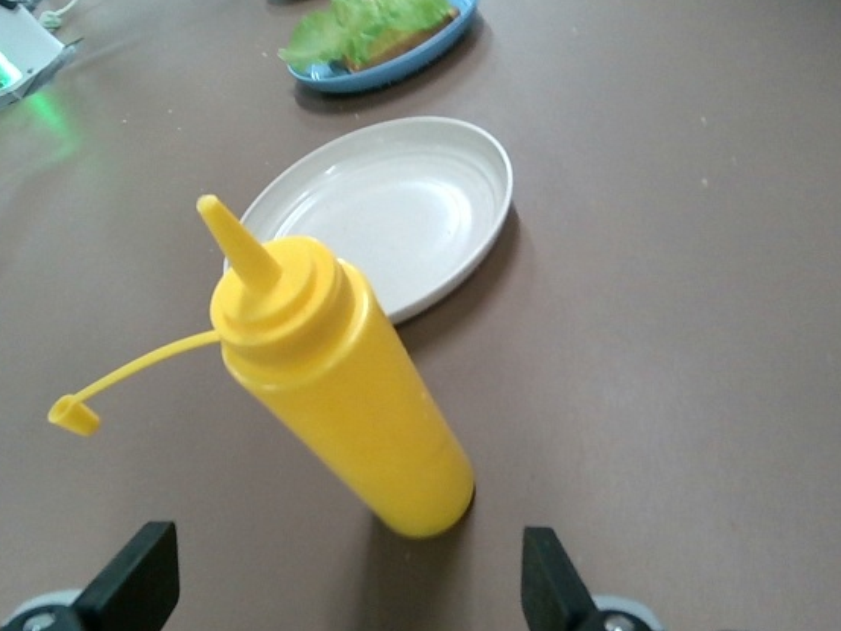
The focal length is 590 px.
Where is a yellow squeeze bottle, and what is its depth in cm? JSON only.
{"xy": [307, 338], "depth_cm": 14.9}
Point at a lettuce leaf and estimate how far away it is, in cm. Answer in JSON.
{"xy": [358, 25], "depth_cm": 54.9}
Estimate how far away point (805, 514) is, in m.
0.212
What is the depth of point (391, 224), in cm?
39.3
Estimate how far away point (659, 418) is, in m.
0.254
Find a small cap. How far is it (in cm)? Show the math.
Pixel: (72, 414)
Opposite edges: (57, 403), (91, 433)
Size in the image = sqrt((91 - 57)^2 + (433 - 403)^2) = 45 px
Actual size ≈ 1.4 cm
Distance = focal length * actual size / size in the image = 590 * 1.4 / 45 = 18.4 cm
